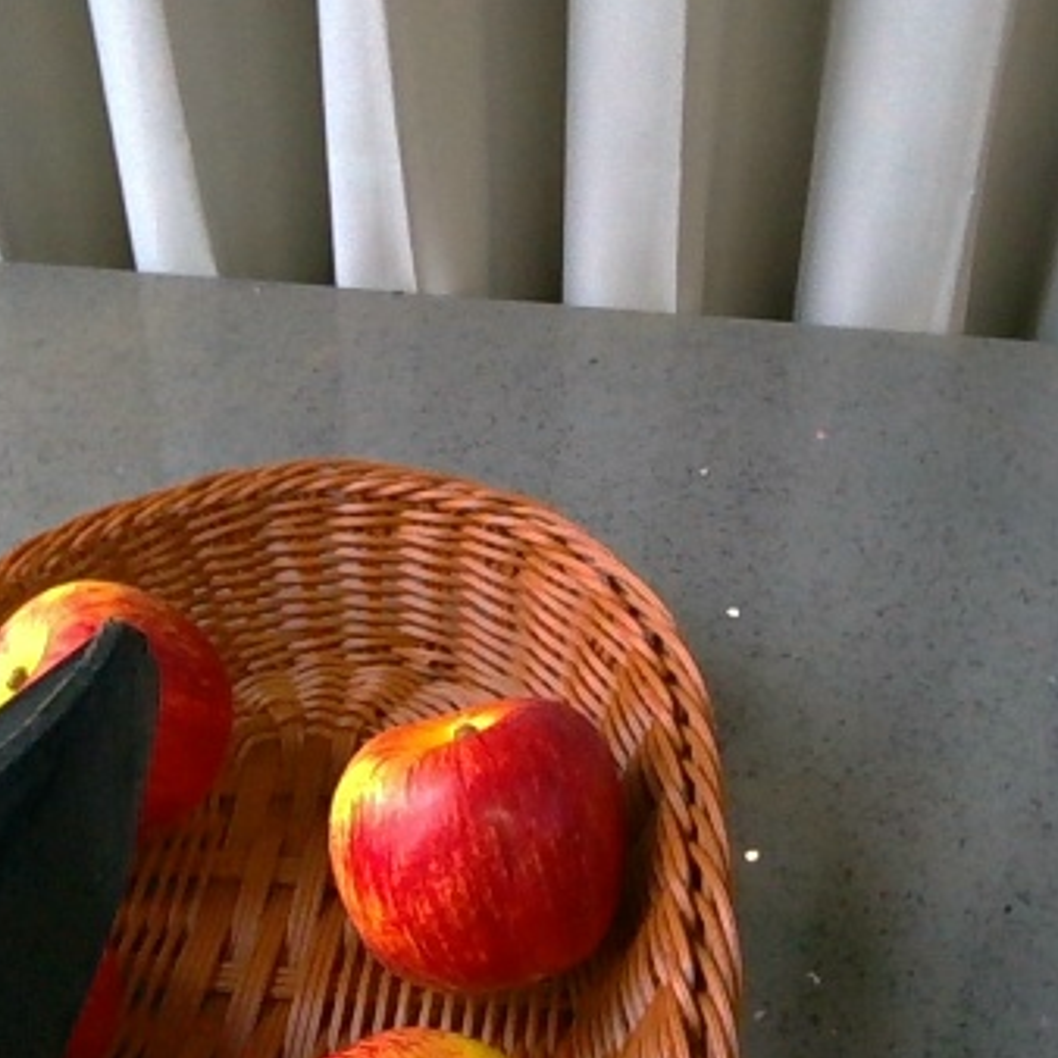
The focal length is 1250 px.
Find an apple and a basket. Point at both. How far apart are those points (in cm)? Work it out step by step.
Apple: at (480, 818), depth ≈ 28.4 cm
Basket: at (367, 593), depth ≈ 43.4 cm
Difference in the image plane ≈ 5.4 cm
Depth difference = 43.4 - 28.4 = 15.0 cm
Total distance = sqrt(difference in the image plane^2 + depth difference^2) = sqrt(5.4^2 + 15.0^2) = 15.9 cm
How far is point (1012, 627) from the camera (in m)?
0.48
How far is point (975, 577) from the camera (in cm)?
50.1
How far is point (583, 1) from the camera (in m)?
0.60
